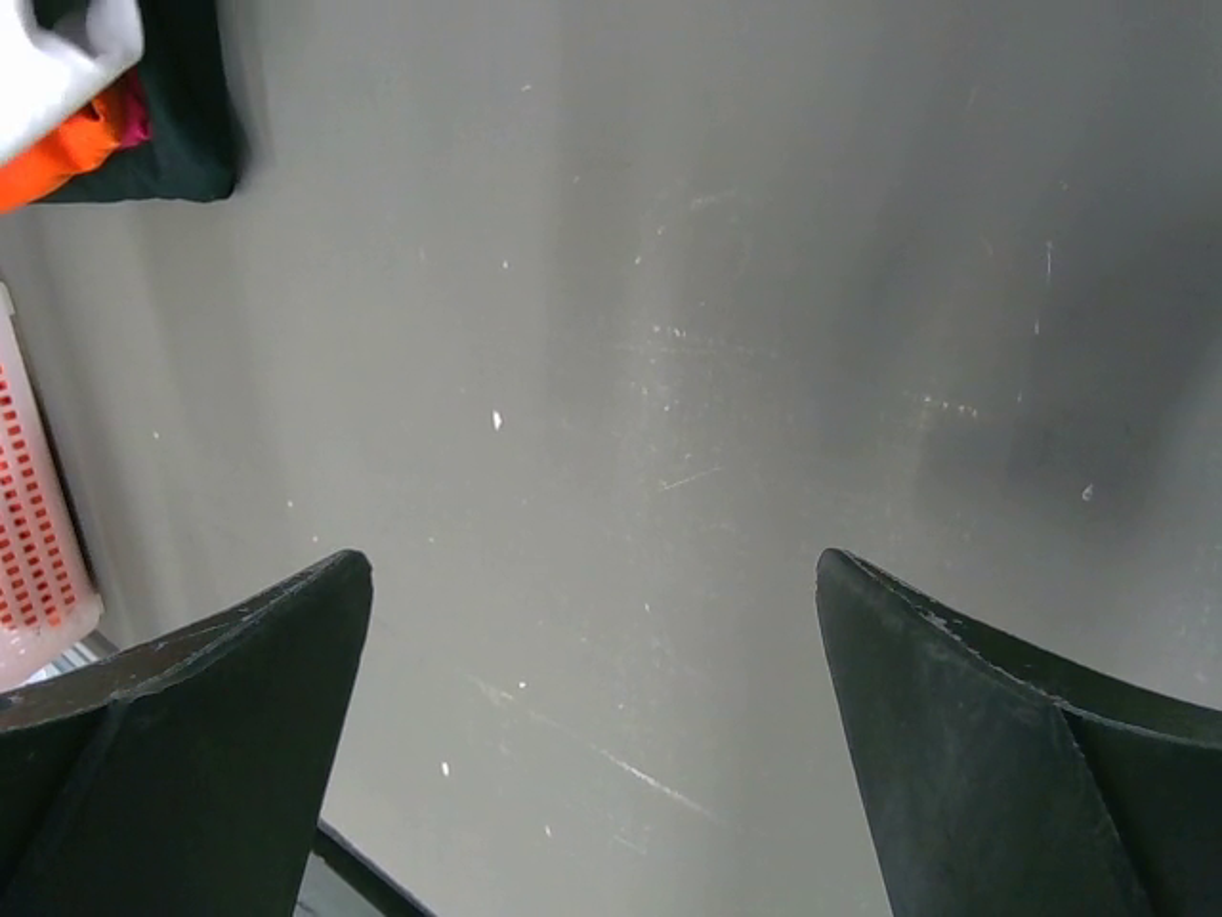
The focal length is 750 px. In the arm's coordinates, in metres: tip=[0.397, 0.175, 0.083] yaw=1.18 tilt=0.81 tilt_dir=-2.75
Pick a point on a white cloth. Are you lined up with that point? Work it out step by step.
White cloth: pixel (52, 71)
Where the gripper would land if it went straight down: (743, 474)
Error right in the image ~ -0.210 m
Error up in the image ~ 0.105 m
Image right, in the arm's axes = (cos(yaw), sin(yaw)) = (cos(1.18), sin(1.18)) = (0.381, 0.925)
Image up, in the arm's axes = (-sin(yaw), cos(yaw)) = (-0.925, 0.381)
Move = error right * image right + error up * image up = -0.210 * (0.381, 0.925) + 0.105 * (-0.925, 0.381) = (-0.177, -0.154) m
Goal = tip + move = (0.397, 0.175) + (-0.177, -0.154) = (0.220, 0.021) m
Length of the move = sqrt((-0.177)**2 + (-0.154)**2) = 0.235 m
Lined up (within 0.02 m)? 0.235 >= 0.02, so no
